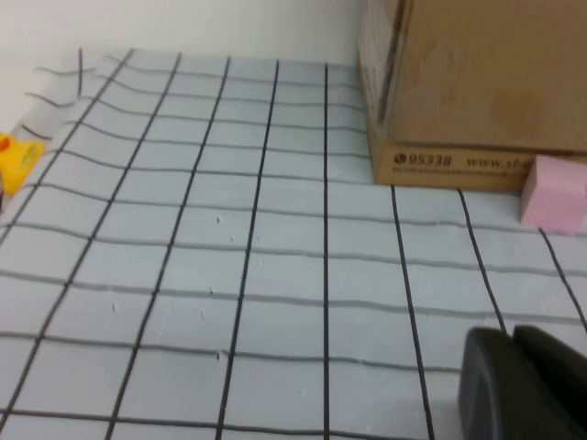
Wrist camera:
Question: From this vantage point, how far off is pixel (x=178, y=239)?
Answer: 35.3 centimeters.

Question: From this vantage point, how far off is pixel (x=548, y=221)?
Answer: 37.5 centimeters.

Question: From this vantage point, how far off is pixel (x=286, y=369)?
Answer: 28.1 centimeters.

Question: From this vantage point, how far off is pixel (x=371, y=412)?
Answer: 26.5 centimeters.

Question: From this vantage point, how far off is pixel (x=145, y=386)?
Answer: 27.0 centimeters.

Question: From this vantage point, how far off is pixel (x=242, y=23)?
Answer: 54.5 centimeters.

